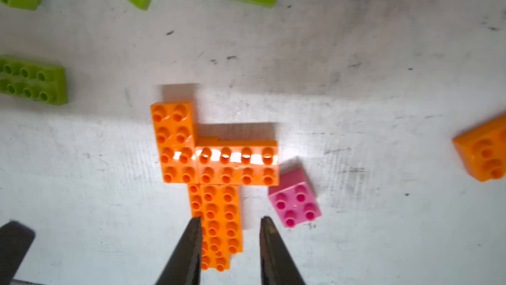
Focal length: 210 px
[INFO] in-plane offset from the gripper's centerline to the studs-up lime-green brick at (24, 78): left: 17.8 cm, then up: 3.5 cm
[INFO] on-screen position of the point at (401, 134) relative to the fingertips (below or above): above
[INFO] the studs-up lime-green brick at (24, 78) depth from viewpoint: 17.6 cm
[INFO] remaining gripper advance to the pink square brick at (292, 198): 5.4 cm
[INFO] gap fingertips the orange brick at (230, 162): 6.3 cm
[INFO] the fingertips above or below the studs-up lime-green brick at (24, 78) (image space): below
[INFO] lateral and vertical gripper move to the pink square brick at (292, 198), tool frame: right: 4.7 cm, then down: 3.9 cm
